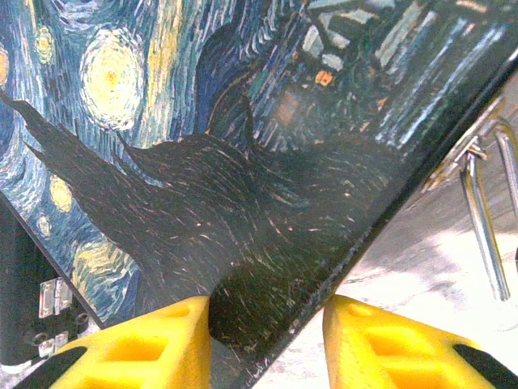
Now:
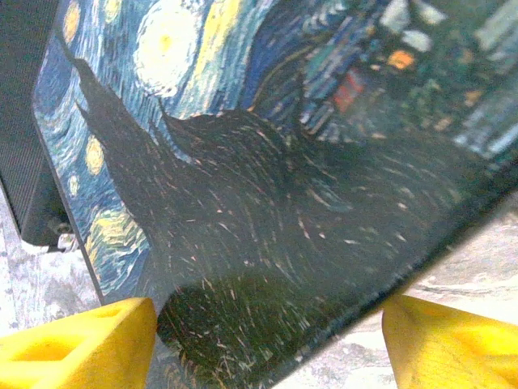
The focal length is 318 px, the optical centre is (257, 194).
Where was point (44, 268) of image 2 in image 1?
hidden
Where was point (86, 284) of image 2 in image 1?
hidden
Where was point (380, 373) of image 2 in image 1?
hidden
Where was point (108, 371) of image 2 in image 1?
moved
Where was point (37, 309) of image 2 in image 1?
out of view
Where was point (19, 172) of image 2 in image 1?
out of view
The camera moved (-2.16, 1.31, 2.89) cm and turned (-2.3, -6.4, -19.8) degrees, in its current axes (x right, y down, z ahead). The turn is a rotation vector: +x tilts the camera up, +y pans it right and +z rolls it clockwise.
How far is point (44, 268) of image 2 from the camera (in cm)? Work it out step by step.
In image 1: hidden, so can't triangulate
Depth by eye ≈ 36.5 cm
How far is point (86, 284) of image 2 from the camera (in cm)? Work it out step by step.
In image 1: hidden, so can't triangulate
Depth by eye ≈ 29.9 cm
